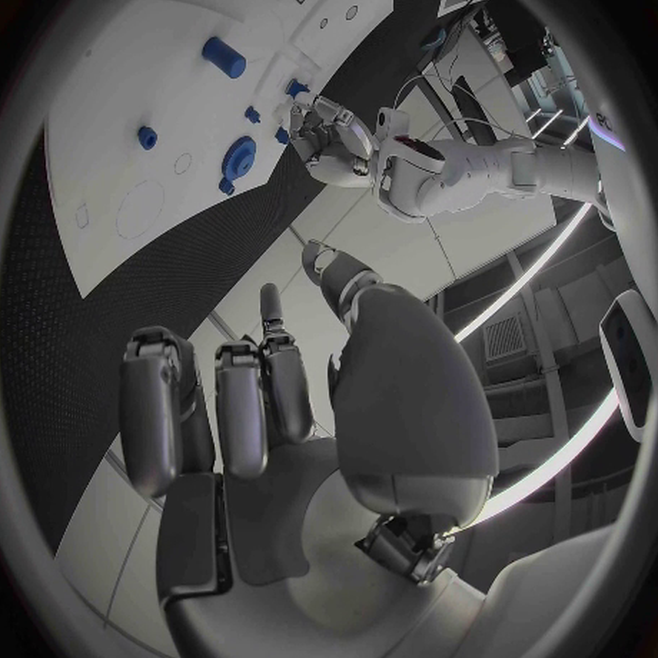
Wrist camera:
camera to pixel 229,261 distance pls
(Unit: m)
0.58 m.
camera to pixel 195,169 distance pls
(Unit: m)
0.17 m.
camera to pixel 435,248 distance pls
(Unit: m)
1.32 m.
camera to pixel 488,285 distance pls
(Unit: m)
2.40 m.
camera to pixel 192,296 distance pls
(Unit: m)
0.47 m.
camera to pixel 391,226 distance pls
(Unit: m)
1.33 m.
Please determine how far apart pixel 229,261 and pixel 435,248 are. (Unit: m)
1.42 m.
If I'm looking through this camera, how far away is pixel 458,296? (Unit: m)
2.55 m.
